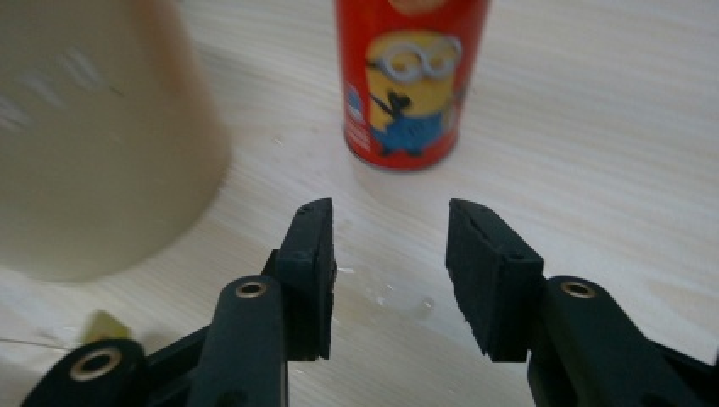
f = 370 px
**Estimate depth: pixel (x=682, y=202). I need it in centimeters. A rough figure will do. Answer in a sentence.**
In camera coordinates, pixel (x=682, y=202) has a depth of 19 cm.

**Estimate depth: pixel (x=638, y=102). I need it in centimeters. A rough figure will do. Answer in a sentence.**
In camera coordinates, pixel (x=638, y=102) has a depth of 23 cm.

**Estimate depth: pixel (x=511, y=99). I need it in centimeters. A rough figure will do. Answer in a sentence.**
In camera coordinates, pixel (x=511, y=99) has a depth of 23 cm.

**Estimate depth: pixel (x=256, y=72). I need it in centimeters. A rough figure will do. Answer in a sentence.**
In camera coordinates, pixel (x=256, y=72) has a depth of 25 cm.

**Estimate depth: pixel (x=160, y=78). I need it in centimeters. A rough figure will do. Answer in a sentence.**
In camera coordinates, pixel (x=160, y=78) has a depth of 15 cm.

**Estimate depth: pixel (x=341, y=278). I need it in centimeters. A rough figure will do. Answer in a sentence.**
In camera coordinates, pixel (x=341, y=278) has a depth of 17 cm.

